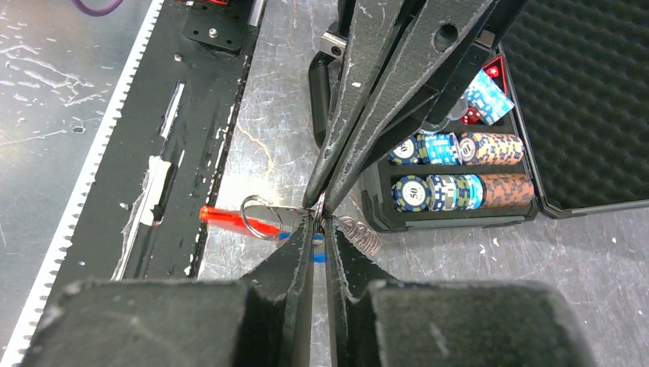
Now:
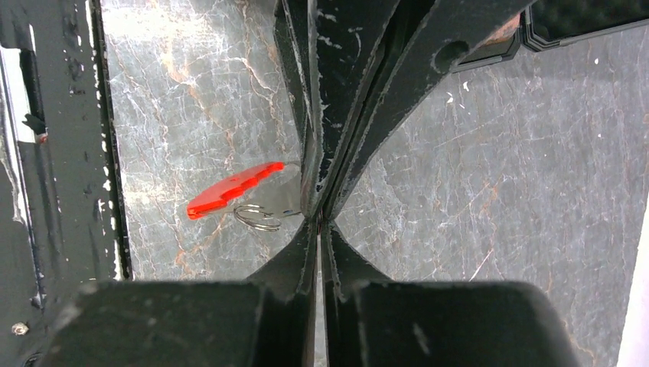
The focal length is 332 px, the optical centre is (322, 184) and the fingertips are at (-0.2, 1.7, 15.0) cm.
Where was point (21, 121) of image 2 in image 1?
[149, 209]
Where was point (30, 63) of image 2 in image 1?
[173, 172]
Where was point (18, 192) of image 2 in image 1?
[123, 261]
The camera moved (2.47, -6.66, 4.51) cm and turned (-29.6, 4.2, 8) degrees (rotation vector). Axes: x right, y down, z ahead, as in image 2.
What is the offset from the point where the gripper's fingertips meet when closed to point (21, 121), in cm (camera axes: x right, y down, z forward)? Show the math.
Same point in image 1: (149, 209)
Lens distortion: small
Corrected for the turn = (149, 209) rotated by (29.6, -4.2, -8) degrees = (93, 55)
Disparity in x = 93 - 21 = 72 px
Pixels from centre = 93 - 322 = -229 px
Depth = (focal length * move right - pixels from centre * move ahead) / disparity = (332 * 2.47 - (-229) * 4.51) / 72 = (820.04 - (-1032.79)) / 72 = 1852.83 / 72 = 25.7 cm
Right of the camera ≈ -23.6 cm
Down from the camera ≈ -4.9 cm
From the fingertips = (right, down, depth) - fingertips = (-23.6, -4.9, 25.7) - (-0.2, 1.7, 15.0) = (-23.4, -6.6, 10.7) cm
Would the fingertips close on that exact spot? no
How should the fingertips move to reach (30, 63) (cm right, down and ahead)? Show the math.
Same point in image 1: (173, 172)
Lens distortion: small
Corrected for the turn = (173, 172) rotated by (29.6, -4.2, -8) degrees = (102, 5)
Disparity in x = 102 - 30 = 72 px
Pixels from centre = 102 - 322 = -220 px
Depth = (focal length * move right - pixels from centre * move ahead) / disparity = (332 * 2.47 - (-220) * 4.51) / 72 = (820.04 - (-992.2)) / 72 = 1812.24 / 72 = 25.2 cm
Right of the camera ≈ -22.4 cm
Down from the camera ≈ -9.3 cm
From the fingertips = (right, down, depth) - fingertips = (-22.4, -9.3, 25.2) - (-0.2, 1.7, 15.0) = (-22.2, -11.0, 10.2) cm
Would the fingertips close on that exact spot? no
